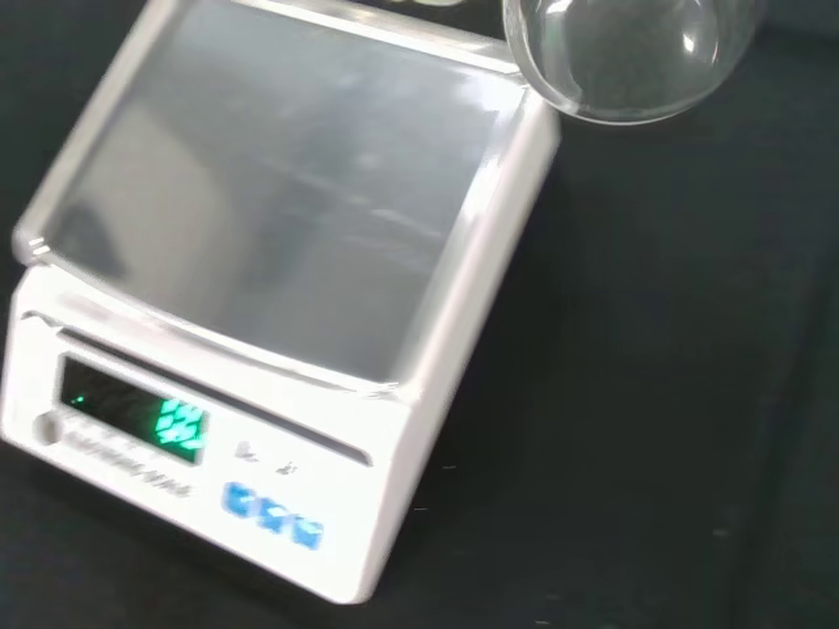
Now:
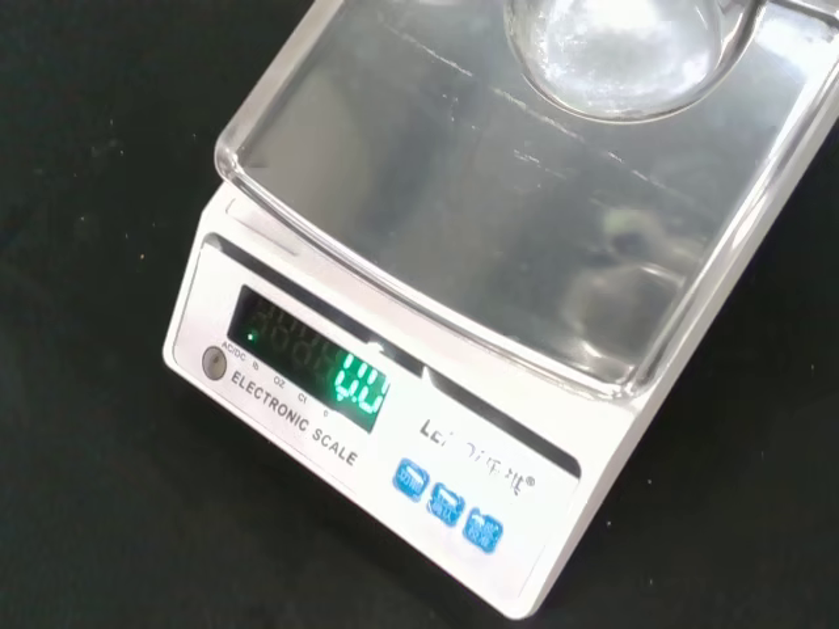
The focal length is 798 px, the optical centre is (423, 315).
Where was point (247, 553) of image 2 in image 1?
[104, 600]
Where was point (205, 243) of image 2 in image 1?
[20, 322]
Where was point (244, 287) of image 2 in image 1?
[63, 355]
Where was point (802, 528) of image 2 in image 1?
[571, 479]
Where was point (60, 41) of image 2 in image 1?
out of view
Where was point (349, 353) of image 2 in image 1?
[165, 399]
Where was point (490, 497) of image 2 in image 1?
[307, 500]
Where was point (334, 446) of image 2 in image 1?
[166, 483]
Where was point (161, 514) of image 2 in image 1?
[19, 580]
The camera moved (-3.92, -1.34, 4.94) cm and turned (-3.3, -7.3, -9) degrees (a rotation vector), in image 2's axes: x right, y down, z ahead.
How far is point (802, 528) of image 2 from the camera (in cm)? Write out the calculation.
Match in image 1: (571, 479)
Lens distortion: small
Corrected for the turn = (571, 479) rotated by (3.3, 7.3, 9) degrees = (652, 465)
Disparity in x = 652 - 802 = -150 px
Pixels from centre = 652 - 423 = 229 px
Depth = (focal length * move right - pixels from centre * move ahead) / disparity = (798 * (-3.92) - 229 * 4.94) / (-150) = (-3128.16 - 1131.26) / (-150) = -4259.42 / (-150) = 28.4 cm
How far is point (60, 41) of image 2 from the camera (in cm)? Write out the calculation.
Match in image 1: out of view, so can't triangulate
Estimated depth ~ 45.5 cm
